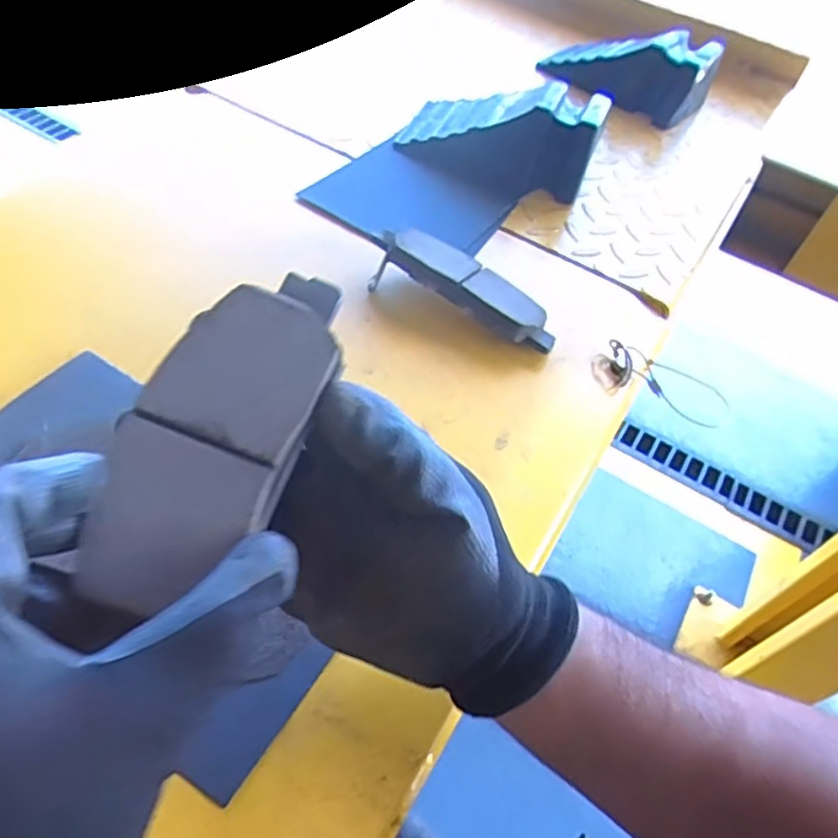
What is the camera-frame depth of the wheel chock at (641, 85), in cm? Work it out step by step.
Edge pixels: (560, 50), (694, 112)
Physical size parallel to the image plane ~ 16.0 cm
Apparent size = sqrt((694 - 560)**2 + (112 - 50)**2) = 148 px
Focal length ~ 660 px
Depth = focal length * physical size / apparent size = 660 * 16.0 / 148 = 71.4 cm
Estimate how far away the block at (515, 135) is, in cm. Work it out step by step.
Edge pixels: (393, 141), (598, 141)
Physical size parallel to the image plane ~ 18.1 cm
Apparent size = 598 - 393 = 205 px
Depth = focal length * physical size / apparent size = 660 * 18.1 / 205 = 58.3 cm
